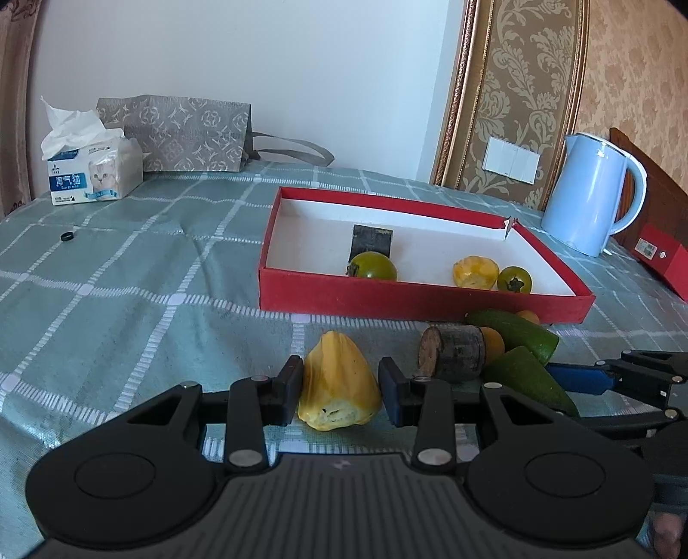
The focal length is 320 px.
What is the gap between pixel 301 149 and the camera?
0.580m

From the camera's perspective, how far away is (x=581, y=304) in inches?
9.80

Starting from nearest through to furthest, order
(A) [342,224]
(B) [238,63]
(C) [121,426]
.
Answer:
(C) [121,426], (A) [342,224], (B) [238,63]

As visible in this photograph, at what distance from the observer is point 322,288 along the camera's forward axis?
0.210 metres

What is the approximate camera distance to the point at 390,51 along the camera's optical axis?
25.00 inches

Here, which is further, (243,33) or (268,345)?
(243,33)

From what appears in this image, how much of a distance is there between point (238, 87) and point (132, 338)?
0.723 meters

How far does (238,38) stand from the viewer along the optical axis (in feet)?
1.908

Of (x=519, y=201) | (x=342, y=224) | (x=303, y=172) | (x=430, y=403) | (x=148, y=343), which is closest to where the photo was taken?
(x=430, y=403)

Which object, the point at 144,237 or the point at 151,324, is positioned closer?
the point at 151,324

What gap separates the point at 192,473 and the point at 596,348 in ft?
1.110

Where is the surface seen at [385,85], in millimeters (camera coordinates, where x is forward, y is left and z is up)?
(684, -109, 502)

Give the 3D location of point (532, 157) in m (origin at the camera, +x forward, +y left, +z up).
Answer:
(0.708, -0.517, 0.350)

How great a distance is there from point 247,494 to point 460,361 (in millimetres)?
148

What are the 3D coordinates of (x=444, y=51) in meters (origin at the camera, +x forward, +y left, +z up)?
(0.618, -0.259, 0.592)

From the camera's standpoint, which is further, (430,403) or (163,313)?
(163,313)

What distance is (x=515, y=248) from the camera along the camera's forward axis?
0.390 metres

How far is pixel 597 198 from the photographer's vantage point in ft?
1.508

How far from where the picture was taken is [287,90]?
2.212 ft

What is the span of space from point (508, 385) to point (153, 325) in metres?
0.222

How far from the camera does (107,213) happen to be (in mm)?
311

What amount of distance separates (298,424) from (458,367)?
9.3 cm

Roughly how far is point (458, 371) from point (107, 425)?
6.61 inches
